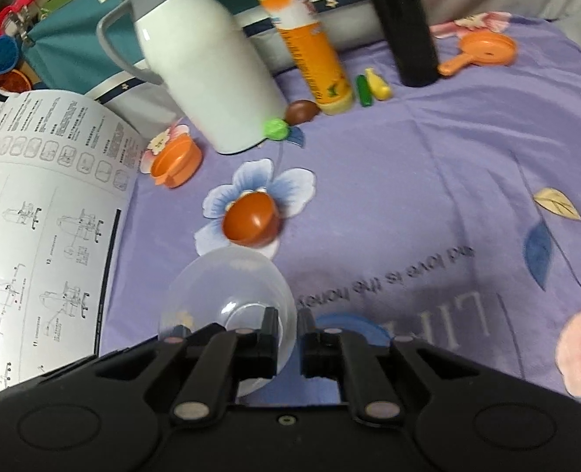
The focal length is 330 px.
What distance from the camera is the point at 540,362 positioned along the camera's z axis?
0.180 m

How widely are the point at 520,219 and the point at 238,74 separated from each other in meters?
0.385

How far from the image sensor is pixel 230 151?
1.621 ft

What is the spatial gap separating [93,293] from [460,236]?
21.29 inches

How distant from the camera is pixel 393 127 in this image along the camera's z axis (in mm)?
376

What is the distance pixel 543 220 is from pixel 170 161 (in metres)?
0.571

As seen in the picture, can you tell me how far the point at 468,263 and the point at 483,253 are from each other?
0.057ft

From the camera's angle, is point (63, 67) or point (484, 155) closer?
point (484, 155)

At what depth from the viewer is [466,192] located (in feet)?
0.941

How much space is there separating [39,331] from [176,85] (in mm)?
436

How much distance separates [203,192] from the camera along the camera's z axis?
47.9 centimetres

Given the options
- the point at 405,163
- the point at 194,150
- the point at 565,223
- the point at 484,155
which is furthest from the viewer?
the point at 194,150

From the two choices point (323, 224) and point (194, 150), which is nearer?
point (323, 224)

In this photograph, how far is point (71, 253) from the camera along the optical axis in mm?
464

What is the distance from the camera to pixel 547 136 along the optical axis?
26.4 centimetres

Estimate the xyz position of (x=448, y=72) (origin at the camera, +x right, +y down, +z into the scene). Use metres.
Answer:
(0.214, -0.221, 0.363)

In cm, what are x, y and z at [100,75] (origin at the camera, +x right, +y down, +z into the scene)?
(-41.7, -35.5, 56.2)

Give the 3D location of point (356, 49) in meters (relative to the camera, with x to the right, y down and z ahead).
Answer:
(0.115, -0.320, 0.485)

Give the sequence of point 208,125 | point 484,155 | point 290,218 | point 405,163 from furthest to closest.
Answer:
1. point 208,125
2. point 290,218
3. point 405,163
4. point 484,155

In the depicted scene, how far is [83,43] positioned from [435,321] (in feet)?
2.542

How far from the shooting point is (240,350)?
95mm

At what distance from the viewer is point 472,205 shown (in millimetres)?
277

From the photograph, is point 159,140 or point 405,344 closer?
point 405,344
